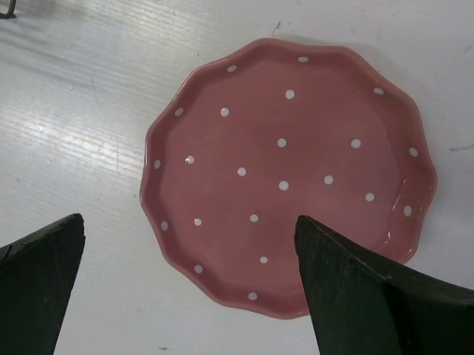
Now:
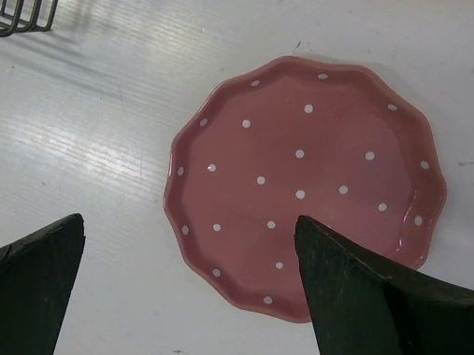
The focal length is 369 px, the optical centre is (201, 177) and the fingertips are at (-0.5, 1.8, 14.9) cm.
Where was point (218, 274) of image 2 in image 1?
[200, 270]
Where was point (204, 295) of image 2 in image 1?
[186, 292]
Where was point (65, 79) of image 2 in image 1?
[34, 70]
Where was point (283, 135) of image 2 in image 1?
[264, 124]
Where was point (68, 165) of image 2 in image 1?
[42, 161]
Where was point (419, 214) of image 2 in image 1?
[408, 204]
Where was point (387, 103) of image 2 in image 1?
[373, 86]
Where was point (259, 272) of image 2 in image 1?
[243, 267]
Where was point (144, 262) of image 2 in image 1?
[125, 259]
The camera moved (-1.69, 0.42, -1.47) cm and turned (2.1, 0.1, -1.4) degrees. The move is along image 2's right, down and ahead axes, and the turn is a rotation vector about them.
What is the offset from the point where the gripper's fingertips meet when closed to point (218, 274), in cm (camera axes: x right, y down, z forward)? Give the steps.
In image 1: (200, 270)
Lens distortion: small
Without the rotation = (200, 270) rotated by (-2.1, -0.1, 1.4) degrees = (197, 284)
Parallax in x = 197 − 218 = -21 px
Pixels from centre = 197 − 201 = -4 px
Depth = (focal length × move right − pixels from centre × move ahead) / parallax = (369 × (-1.69) − (-4) × (-1.47)) / (-21) = (-623.61 − 5.88) / (-21) = -629.49 / (-21) = 30.0 cm
Right of the camera = (x − centre x) × depth / focal length = (218 − 201) × 30.0 / 369 = 1.4 cm
Down from the camera = (y − centre y) × depth / focal length = (274 − 177) × 30.0 / 369 = 7.9 cm
From the fingertips = (right, down, depth) − fingertips = (1.4, 7.9, 30.0) − (-0.5, 1.8, 14.9) = (1.9, 6.1, 15.1) cm
Is that point where the fingertips would close? no
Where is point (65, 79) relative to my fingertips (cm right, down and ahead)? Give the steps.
In image 1: (34, 70)
Lens distortion: small
Without the rotation = (34, 70) rotated by (-2.1, -0.1, 1.4) degrees = (37, 80)
Parallax in x = 37 − 65 = -28 px
Pixels from centre = 37 − 201 = -164 px
Depth = (focal length × move right − pixels from centre × move ahead) / parallax = (369 × (-1.69) − (-164) × (-1.47)) / (-28) = (-623.61 − 241.08) / (-28) = -864.69 / (-28) = 30.9 cm
Right of the camera = (x − centre x) × depth / focal length = (65 − 201) × 30.9 / 369 = -11.4 cm
Down from the camera = (y − centre y) × depth / focal length = (79 − 177) × 30.9 / 369 = -8.2 cm
From the fingertips = (right, down, depth) − fingertips = (-11.4, -8.2, 30.9) − (-0.5, 1.8, 14.9) = (-10.9, -10.0, 16.0) cm
Is that point where the fingertips would close? no
